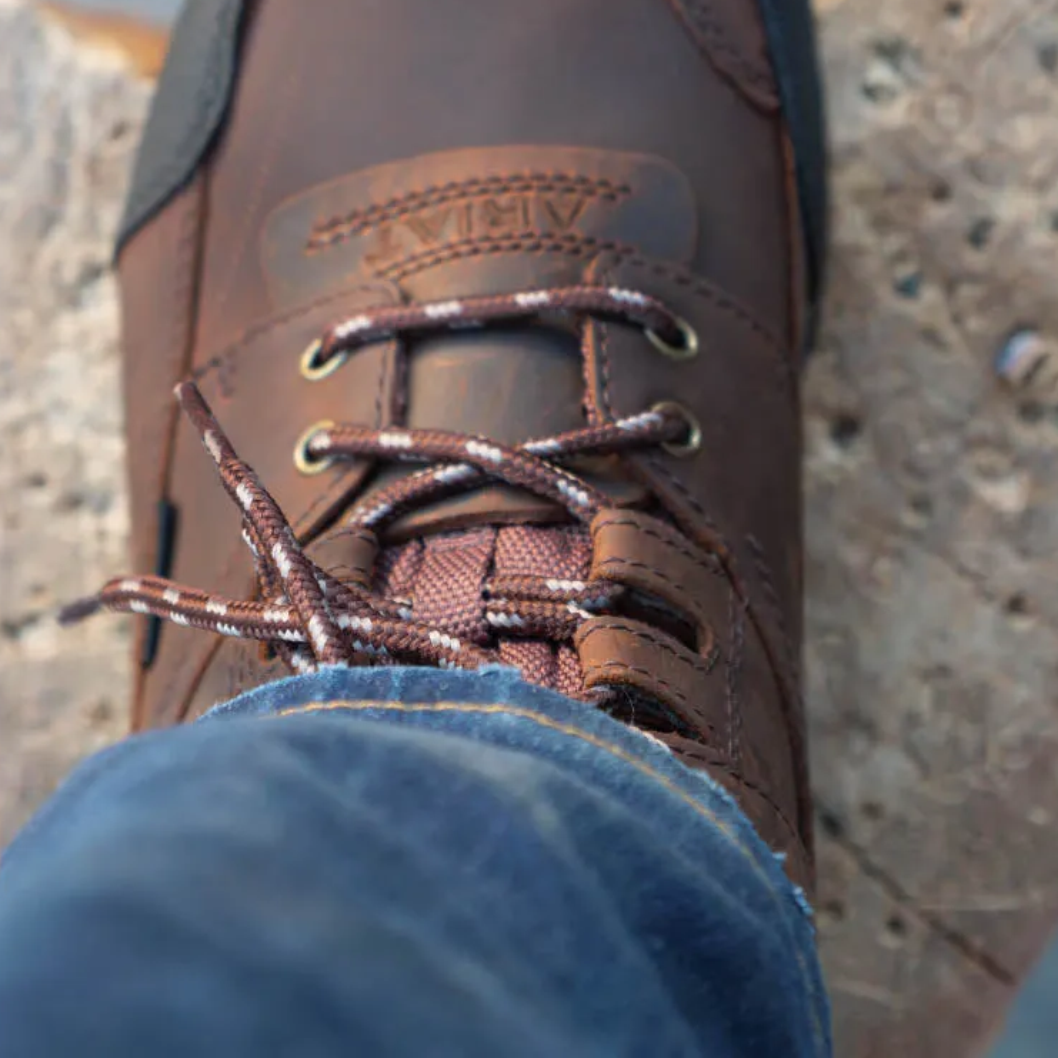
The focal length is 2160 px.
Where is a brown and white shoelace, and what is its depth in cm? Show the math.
Position in the image: (447, 466)
Opposite edges: (66, 620), (696, 346)
Apparent size = √((696 − 66)² + (620 − 346)²) = 687 px
Actual size ≈ 10.2 cm
Depth = focal length × actual size / apparent size = 2160 × 10.2 / 687 = 32.1 cm
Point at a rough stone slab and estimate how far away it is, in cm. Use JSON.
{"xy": [2, 393], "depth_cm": 42.3}
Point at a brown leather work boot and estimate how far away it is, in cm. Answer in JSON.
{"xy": [493, 234], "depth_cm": 36.1}
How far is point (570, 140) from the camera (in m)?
0.372
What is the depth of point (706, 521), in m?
0.342
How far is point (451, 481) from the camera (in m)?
0.337
